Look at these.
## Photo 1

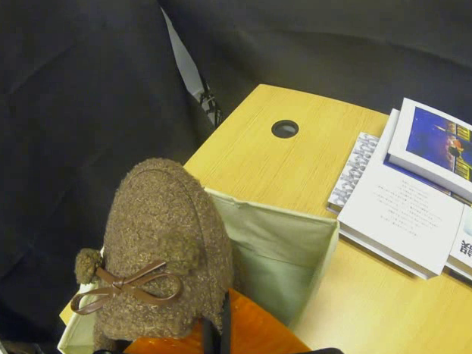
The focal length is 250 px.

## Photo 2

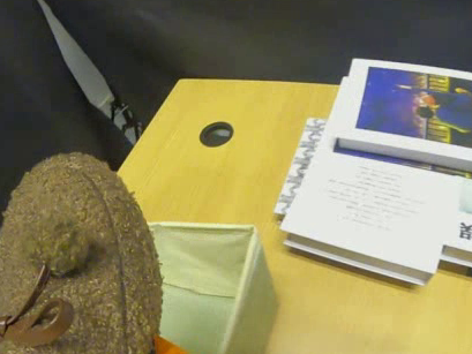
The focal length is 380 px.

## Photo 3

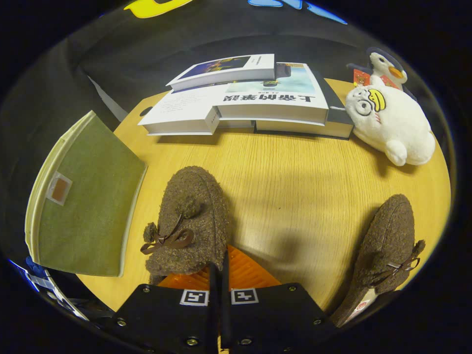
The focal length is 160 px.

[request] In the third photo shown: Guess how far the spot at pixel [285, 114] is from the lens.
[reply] Approx. 20.1 cm
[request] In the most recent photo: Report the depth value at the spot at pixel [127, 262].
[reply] Approx. 18.9 cm
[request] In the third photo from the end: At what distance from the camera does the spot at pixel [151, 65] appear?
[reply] Approx. 70.8 cm
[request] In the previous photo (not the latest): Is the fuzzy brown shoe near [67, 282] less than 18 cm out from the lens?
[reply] Yes
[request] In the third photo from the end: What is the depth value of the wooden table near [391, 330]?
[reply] Approx. 22.5 cm
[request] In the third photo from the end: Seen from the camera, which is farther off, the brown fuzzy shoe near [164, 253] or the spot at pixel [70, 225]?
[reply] The spot at pixel [70, 225]
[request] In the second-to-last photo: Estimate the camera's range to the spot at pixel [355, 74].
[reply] Approx. 47.1 cm
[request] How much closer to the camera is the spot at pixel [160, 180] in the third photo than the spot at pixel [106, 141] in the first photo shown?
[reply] 44.1 cm
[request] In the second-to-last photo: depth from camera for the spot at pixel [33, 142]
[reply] Approx. 82.4 cm
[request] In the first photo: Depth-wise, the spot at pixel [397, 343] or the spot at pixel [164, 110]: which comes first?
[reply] The spot at pixel [397, 343]
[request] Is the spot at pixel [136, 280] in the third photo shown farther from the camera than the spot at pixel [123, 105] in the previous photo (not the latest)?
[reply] No
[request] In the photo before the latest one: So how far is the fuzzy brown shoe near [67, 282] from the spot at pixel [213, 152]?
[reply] Approx. 48.6 cm
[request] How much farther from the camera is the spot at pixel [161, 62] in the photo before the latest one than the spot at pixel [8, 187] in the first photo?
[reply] 32.7 cm
